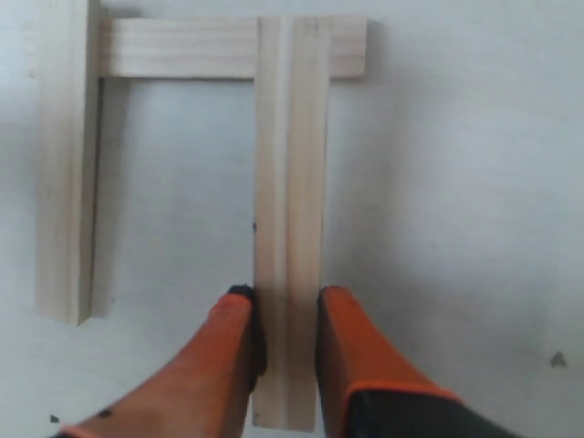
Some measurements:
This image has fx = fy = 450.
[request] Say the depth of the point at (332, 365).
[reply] The depth is 8.0 cm.
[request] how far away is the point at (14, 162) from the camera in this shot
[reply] Maybe 16.1 cm.
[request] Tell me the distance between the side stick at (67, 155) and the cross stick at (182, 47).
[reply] Best guess: 5.2 cm.
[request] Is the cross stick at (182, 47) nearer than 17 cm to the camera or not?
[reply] yep
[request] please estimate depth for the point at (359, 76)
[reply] About 13.4 cm from the camera.
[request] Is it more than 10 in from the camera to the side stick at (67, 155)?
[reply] nope
